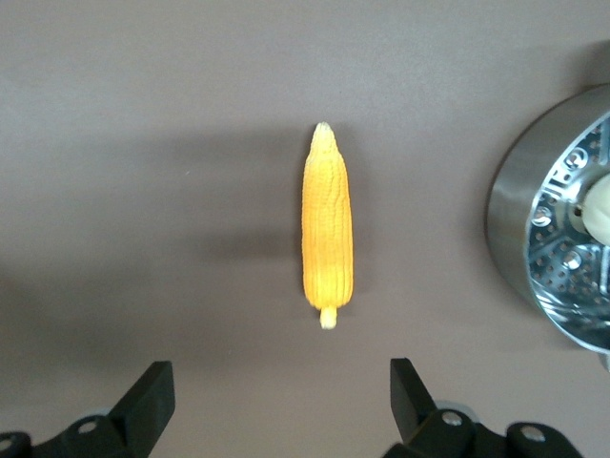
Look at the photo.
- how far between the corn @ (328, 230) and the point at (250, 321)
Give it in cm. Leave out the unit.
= 15.8
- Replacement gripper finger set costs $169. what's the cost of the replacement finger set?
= $169
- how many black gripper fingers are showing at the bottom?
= Two fingers
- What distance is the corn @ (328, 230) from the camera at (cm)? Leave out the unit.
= 34.3
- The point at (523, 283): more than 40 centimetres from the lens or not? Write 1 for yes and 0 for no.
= 0
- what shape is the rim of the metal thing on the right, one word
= Round
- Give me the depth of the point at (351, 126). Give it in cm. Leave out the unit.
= 35.4
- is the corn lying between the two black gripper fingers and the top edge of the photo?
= Yes, it's above the fingers in the view.
